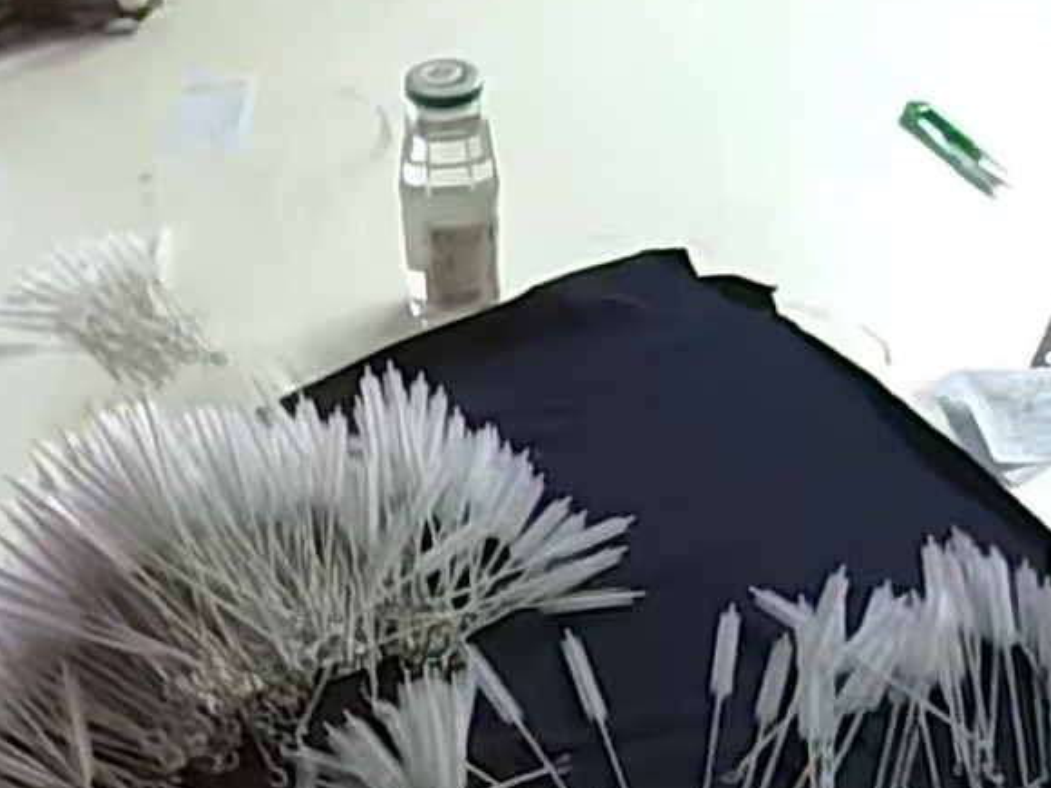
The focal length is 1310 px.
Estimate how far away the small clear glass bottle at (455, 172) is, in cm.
79.9
